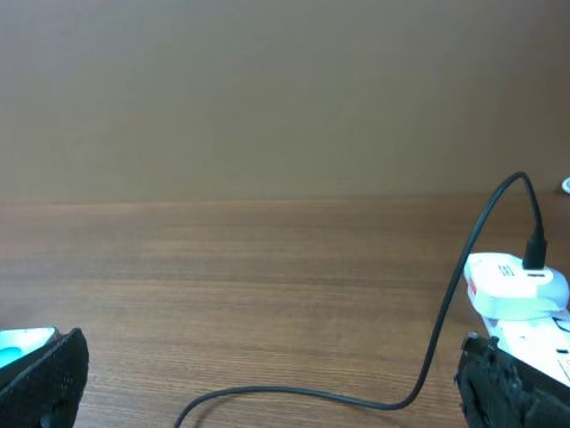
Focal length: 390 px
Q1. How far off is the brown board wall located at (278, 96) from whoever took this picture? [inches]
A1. approximately 22.3 in

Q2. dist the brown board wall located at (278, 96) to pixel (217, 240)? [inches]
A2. approximately 9.0 in

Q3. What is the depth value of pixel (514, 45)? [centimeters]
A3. approximately 50.2 cm

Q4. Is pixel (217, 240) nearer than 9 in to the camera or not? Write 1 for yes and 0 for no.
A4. 0

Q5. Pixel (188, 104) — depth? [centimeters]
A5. approximately 58.8 cm

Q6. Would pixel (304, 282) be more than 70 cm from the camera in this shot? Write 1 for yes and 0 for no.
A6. 0

